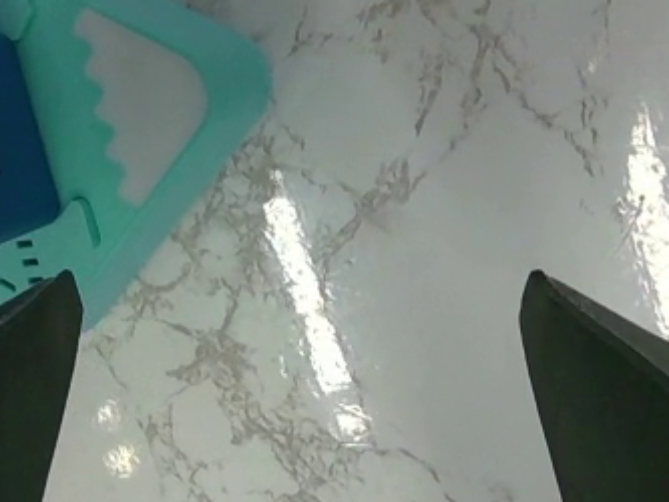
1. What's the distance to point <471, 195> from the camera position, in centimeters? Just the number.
24.5
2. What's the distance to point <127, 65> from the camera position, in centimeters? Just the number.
21.0
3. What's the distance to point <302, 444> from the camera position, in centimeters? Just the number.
28.7
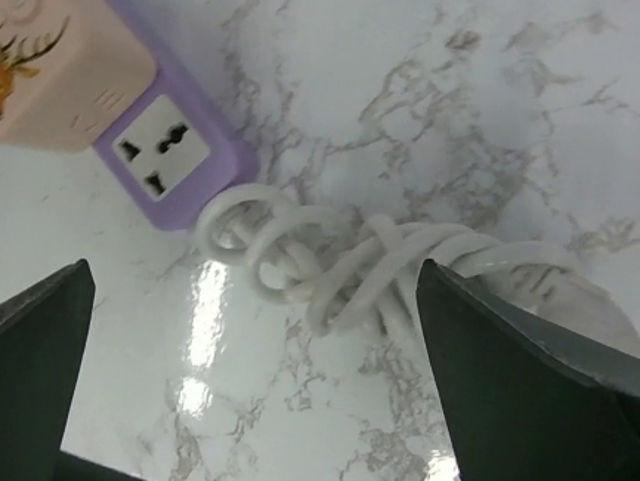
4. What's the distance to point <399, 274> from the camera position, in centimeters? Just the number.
20.3
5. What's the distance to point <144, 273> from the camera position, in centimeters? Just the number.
27.5
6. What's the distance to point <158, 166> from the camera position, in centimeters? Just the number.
23.8
